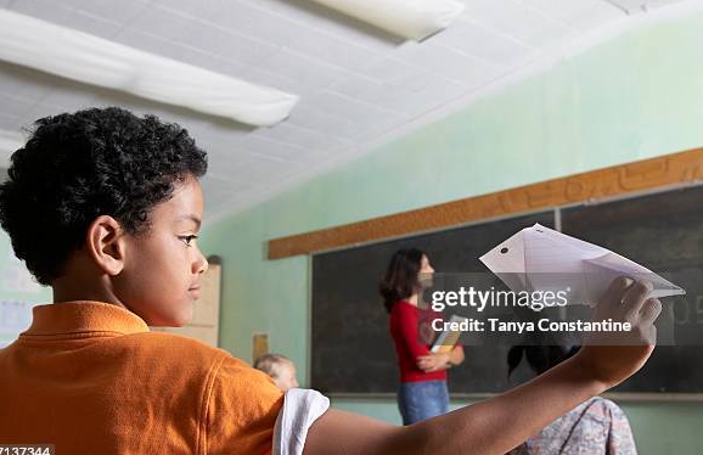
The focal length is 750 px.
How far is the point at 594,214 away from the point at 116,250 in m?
3.09

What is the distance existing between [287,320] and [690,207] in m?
2.75

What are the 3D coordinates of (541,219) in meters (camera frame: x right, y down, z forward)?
(0.93, -0.04, 3.65)

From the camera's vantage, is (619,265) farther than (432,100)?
No

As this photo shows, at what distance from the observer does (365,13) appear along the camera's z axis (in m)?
3.11

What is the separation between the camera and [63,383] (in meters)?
0.61

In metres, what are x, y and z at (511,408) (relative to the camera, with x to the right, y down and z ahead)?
(0.11, 0.12, 0.51)

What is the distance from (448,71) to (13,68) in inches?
82.9

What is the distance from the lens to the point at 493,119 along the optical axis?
3.97 metres

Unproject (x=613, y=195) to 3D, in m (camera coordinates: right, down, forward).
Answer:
(1.19, -0.15, 3.38)

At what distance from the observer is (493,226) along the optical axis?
3.86 metres

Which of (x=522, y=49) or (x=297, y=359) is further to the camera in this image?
(x=297, y=359)

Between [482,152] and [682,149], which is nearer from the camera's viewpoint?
[682,149]

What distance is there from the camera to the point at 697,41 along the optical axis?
3.23 meters

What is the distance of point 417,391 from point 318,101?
1.75m

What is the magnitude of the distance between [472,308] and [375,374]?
3.81 meters

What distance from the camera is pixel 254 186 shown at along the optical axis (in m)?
5.18

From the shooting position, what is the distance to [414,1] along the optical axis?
3078 mm

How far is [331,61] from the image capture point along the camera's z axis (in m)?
3.64

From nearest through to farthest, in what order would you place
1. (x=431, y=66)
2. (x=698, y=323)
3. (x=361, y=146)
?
1. (x=698, y=323)
2. (x=431, y=66)
3. (x=361, y=146)

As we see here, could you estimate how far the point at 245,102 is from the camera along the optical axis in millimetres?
3805

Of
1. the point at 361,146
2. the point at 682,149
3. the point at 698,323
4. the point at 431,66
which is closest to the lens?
the point at 698,323

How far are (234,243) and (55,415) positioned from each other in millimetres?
5000
